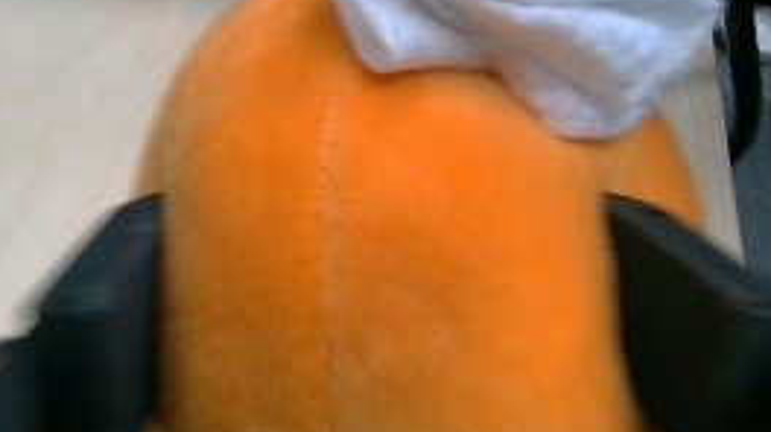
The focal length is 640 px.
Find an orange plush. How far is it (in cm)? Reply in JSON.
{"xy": [398, 404], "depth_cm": 6.8}
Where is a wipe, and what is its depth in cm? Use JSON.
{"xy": [588, 33], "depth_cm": 8.1}
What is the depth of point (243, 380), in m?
0.071
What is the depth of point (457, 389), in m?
0.069
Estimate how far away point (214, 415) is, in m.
0.072
